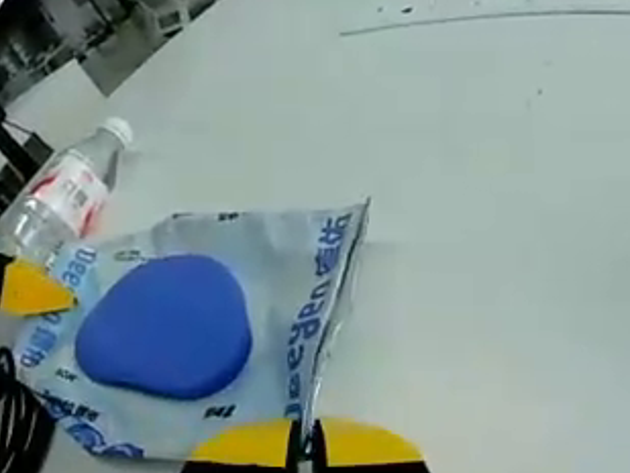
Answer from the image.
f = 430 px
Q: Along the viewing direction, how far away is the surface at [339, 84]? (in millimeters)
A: 292 millimeters
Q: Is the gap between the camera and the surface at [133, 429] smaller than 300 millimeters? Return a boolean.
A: true
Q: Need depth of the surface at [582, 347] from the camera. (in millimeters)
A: 115 millimeters
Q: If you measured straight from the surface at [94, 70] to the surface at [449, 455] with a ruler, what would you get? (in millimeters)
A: 5304 millimeters
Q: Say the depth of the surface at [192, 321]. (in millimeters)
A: 182 millimeters
